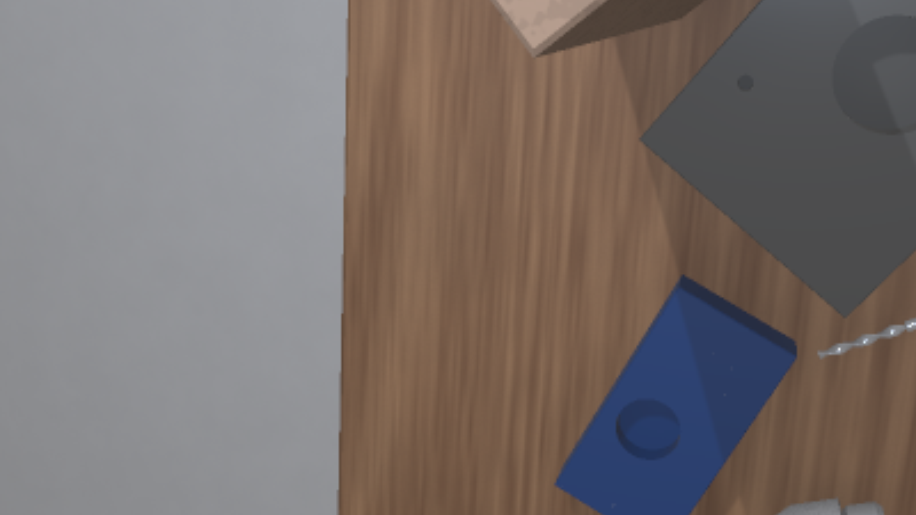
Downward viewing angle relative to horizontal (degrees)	68°
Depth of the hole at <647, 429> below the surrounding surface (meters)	0.008 meters
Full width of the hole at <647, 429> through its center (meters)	0.023 meters
